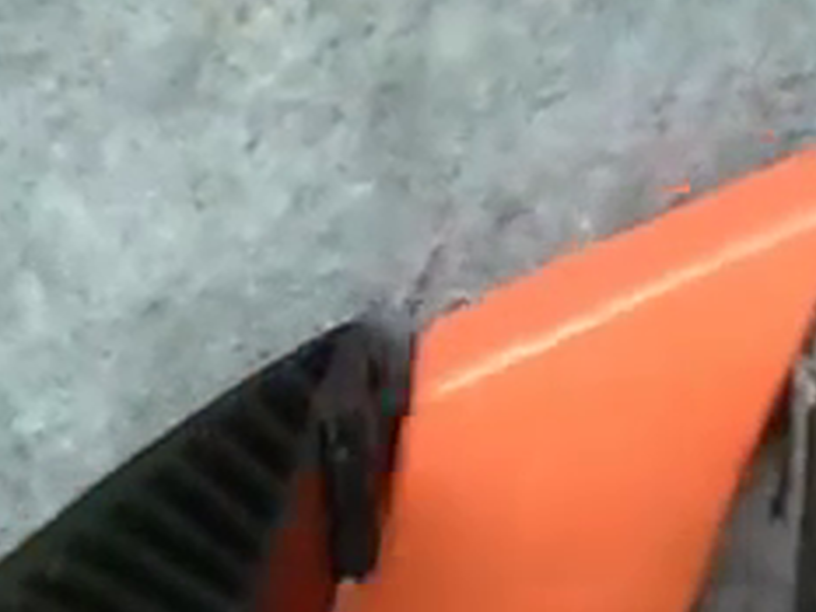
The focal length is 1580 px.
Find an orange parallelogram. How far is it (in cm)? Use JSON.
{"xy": [586, 417], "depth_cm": 11.0}
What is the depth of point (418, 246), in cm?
10.8
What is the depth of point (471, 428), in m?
0.111
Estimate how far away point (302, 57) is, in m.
0.102
